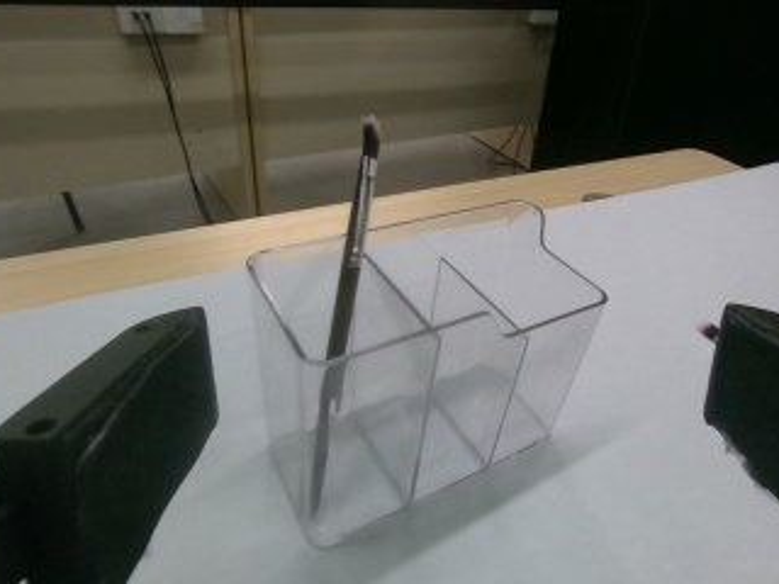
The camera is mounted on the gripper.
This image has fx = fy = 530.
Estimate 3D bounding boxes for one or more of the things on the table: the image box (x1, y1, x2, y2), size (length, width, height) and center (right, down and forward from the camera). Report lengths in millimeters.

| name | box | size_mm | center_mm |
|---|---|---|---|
| clear plastic organizer | [248, 202, 606, 548] | [130, 64, 100] | [15, 30, 218] |

